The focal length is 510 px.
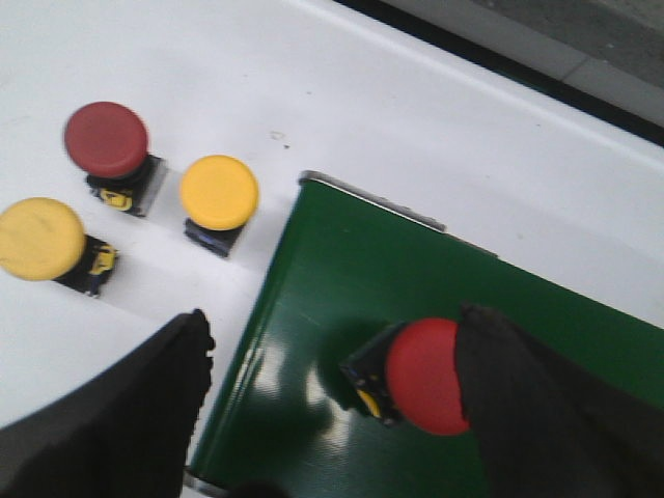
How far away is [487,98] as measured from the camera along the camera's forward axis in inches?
14.89

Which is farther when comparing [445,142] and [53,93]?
[445,142]

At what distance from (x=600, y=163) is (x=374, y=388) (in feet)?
0.925

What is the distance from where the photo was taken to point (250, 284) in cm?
31.2

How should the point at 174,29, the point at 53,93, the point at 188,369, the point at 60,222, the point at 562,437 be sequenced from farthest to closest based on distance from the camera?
the point at 174,29
the point at 53,93
the point at 60,222
the point at 188,369
the point at 562,437

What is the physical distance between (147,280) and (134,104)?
0.114 meters

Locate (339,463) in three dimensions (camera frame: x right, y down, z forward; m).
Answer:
(0.003, 0.108, 0.233)

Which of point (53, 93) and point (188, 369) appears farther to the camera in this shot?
point (53, 93)

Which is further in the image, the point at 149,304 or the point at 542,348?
the point at 149,304

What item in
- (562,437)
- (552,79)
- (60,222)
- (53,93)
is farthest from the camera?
(552,79)

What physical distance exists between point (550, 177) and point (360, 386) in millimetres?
244

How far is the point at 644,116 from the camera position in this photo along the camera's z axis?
0.389m

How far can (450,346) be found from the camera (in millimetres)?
180

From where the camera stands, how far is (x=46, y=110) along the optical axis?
0.315 metres

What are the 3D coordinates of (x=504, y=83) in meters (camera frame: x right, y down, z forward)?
(0.129, -0.107, 0.385)

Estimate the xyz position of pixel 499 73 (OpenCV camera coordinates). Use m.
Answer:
(0.127, -0.116, 0.390)

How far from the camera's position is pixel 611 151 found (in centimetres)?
38.8

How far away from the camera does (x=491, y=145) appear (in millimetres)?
369

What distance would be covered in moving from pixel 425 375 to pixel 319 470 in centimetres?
8.6

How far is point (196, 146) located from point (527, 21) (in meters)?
0.229

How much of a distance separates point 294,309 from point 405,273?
60 mm

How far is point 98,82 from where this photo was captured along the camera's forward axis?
326 mm

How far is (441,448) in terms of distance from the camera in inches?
9.57
